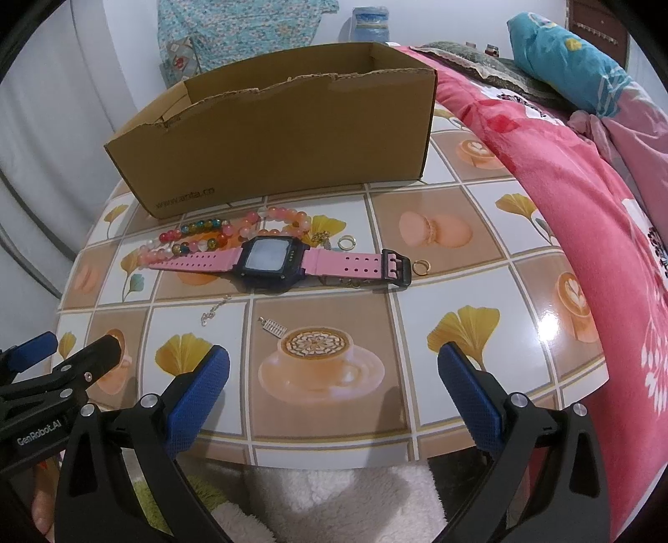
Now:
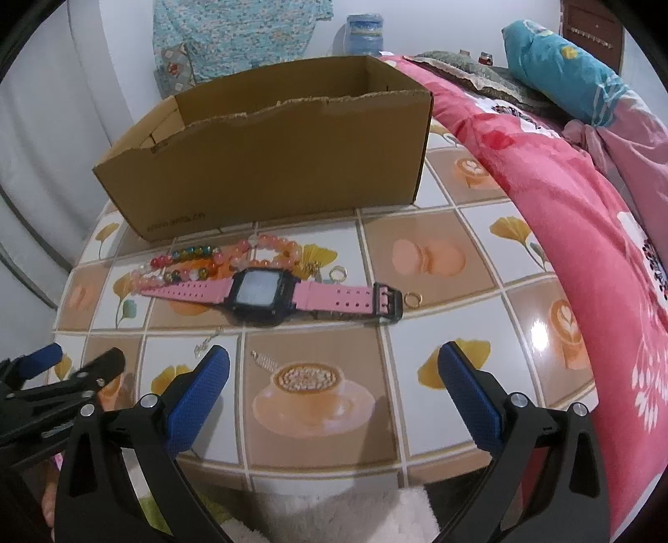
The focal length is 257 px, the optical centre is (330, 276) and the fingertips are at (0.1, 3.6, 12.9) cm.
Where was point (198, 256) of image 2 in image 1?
[207, 229]
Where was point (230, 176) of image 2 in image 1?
[240, 150]
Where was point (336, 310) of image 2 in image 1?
[345, 276]
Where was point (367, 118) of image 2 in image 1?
[374, 94]
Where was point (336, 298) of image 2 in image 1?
[345, 264]
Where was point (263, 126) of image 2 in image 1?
[272, 103]
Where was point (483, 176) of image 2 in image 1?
[488, 157]
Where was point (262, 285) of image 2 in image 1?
[271, 252]
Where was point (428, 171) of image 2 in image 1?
[433, 150]
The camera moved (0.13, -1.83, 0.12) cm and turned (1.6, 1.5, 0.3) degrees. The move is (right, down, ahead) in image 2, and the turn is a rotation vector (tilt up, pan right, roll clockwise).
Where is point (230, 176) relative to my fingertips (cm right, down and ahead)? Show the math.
Match in image 1: (240, 150)
Lens distortion: too large to triangulate
Estimated depth ≈ 18.8 cm
Right of the camera ≈ -8.2 cm
Down from the camera ≈ -8.1 cm
From the fingertips = (right, down, depth) − fingertips = (-8.2, -8.1, 18.8) − (0.1, 3.6, 12.9) = (-8.3, -11.7, 5.9) cm
Between the fingers? no
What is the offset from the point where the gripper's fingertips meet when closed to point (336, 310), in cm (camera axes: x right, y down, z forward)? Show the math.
Match in image 1: (345, 276)
Lens distortion: small
Without the rotation = (345, 276) rotated by (-1.6, -1.5, -0.3) degrees = (338, 283)
Shift in y = 283 − 310 = -27 px
Pixels from centre = 283 − 276 = 7 px
Depth = (focal length × move down − pixels from centre × move ahead) / shift = (257 × (-1.83) − 7 × 0.12) / (-27) = (-470.31 − 0.84) / (-27) = -471.15 / (-27) = 17.4 cm
Right of the camera = (x − centre x) × depth / focal length = (336 − 330) × 17.4 / 257 = 0.4 cm
Down from the camera = (y − centre y) × depth / focal length = (310 − 276) × 17.4 / 257 = 2.3 cm
From the fingertips = (right, down, depth) − fingertips = (0.4, 2.3, 17.4) − (0.1, 3.6, 12.9) = (0.3, -1.3, 4.5) cm
Between the fingers? no
